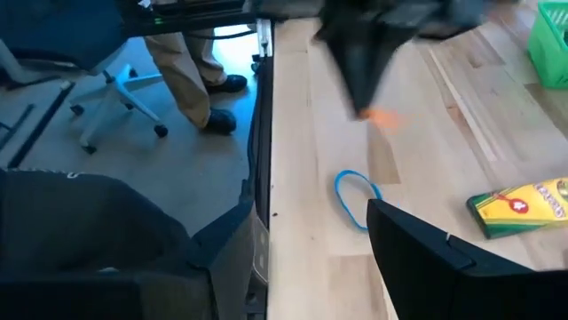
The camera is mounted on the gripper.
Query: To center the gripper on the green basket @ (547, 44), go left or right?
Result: Right
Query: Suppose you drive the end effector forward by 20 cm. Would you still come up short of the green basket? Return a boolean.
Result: True
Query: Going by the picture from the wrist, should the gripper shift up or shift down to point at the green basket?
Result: Up
